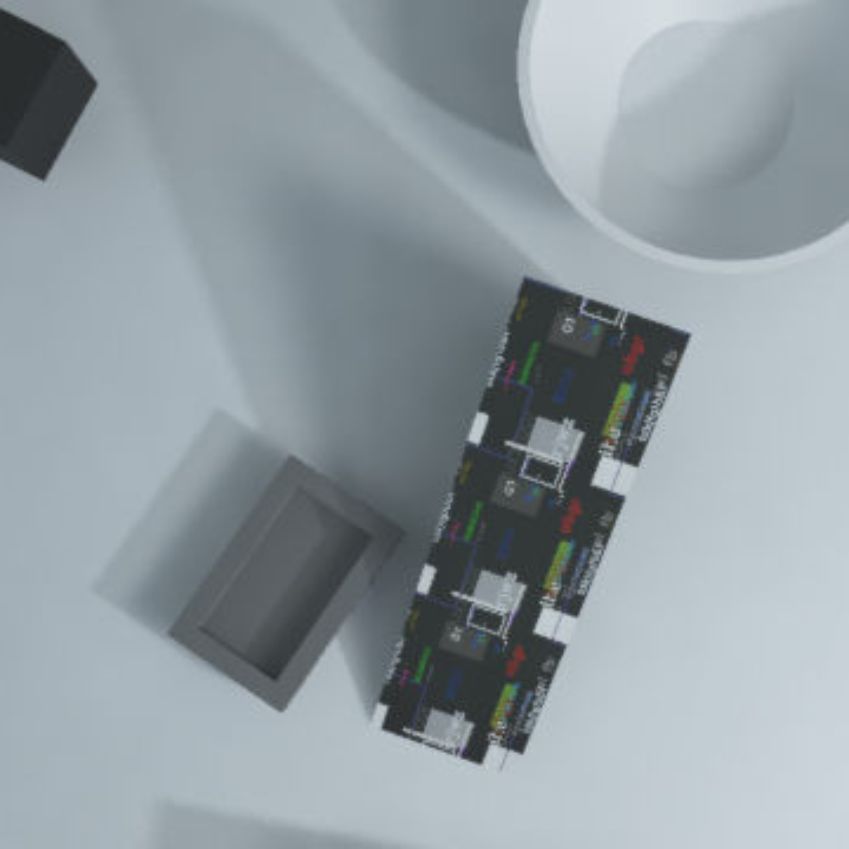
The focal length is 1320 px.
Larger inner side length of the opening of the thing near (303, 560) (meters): 0.064 m
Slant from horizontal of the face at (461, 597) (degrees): 27 degrees
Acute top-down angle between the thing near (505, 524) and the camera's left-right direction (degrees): 70 degrees
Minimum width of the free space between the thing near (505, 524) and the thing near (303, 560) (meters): 0.012 m
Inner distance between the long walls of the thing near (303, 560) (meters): 0.035 m
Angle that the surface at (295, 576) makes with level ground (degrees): 0 degrees
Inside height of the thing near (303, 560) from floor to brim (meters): 0.008 m
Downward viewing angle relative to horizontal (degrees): 84 degrees
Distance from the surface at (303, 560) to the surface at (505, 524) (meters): 0.084 m
